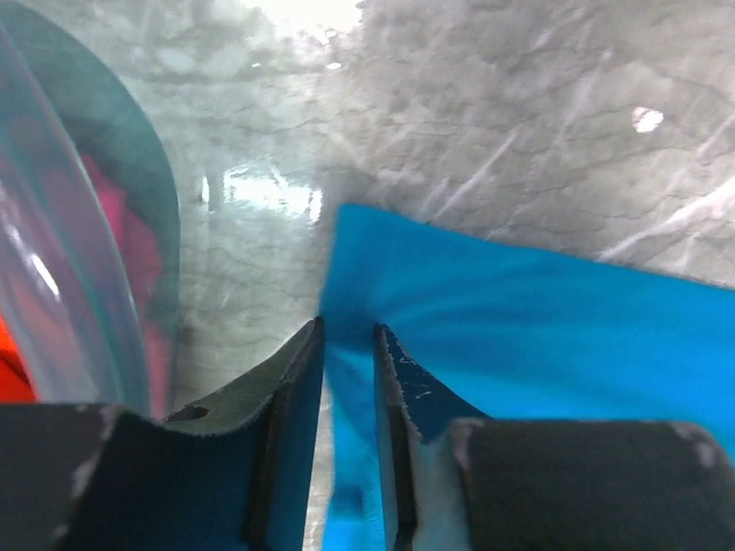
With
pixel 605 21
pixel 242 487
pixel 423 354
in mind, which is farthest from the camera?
pixel 423 354

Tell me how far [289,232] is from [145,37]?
0.213ft

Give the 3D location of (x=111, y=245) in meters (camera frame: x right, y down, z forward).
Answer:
(-0.077, -0.010, 0.136)

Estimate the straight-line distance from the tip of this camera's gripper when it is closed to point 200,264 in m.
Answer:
0.054

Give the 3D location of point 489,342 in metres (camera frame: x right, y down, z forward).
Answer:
(0.042, 0.022, 0.154)

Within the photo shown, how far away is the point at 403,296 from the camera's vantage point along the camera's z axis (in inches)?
5.79

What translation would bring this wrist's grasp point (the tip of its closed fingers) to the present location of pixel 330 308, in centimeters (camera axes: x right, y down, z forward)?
(-0.6, -0.8, 0.4)

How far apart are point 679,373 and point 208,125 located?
17.2 cm

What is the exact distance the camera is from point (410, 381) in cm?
9.4

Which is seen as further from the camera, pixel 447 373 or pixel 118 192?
pixel 447 373

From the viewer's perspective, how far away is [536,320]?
14.8 cm

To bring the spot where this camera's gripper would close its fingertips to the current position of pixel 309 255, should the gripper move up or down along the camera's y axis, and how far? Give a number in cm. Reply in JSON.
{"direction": "up", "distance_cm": 2.5}

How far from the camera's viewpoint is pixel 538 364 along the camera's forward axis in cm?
15.6

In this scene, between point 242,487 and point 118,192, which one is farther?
point 118,192

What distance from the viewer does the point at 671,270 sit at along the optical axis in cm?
13.6

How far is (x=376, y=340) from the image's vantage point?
141mm

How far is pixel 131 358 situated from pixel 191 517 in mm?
107

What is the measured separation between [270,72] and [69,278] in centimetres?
8.3

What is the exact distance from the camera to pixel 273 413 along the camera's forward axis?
8.3 centimetres

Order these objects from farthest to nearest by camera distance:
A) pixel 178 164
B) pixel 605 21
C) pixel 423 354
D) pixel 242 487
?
1. pixel 423 354
2. pixel 178 164
3. pixel 605 21
4. pixel 242 487

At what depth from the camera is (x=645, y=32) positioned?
0.108 metres

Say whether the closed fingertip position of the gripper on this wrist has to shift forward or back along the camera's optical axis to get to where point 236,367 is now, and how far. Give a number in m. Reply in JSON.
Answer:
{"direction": "forward", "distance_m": 0.021}

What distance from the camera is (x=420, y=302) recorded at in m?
0.148

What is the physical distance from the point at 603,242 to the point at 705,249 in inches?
1.18

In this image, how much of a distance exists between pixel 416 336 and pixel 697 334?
0.091m

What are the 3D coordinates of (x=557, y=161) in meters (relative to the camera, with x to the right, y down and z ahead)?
(0.053, -0.033, 0.124)

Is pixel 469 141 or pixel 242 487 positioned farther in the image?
pixel 469 141
